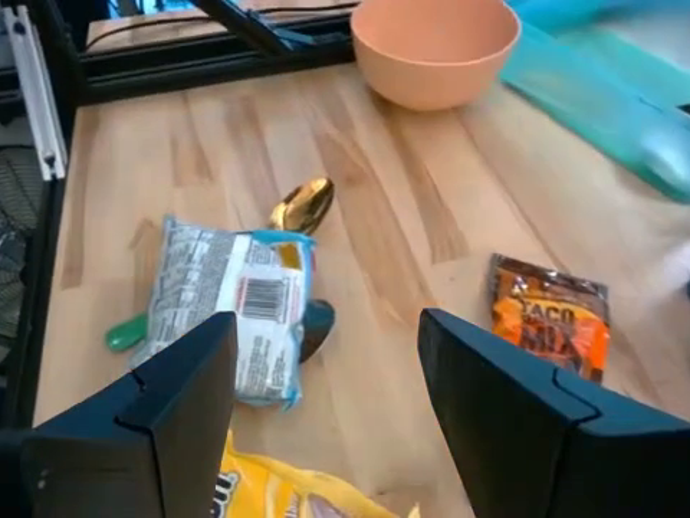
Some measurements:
gripper lateral delta to the white snack bag near (240, 272) - 4.4 cm to the left.
axial distance tip to the orange taco mix packet near (549, 308) - 17.9 cm.
the orange taco mix packet near (549, 308) left-right relation to gripper - Right.
measured fingertip distance to the gold spoon near (298, 215) - 25.2 cm.
the white snack bag near (240, 272) depth along approach from fingertips - 17.2 cm.
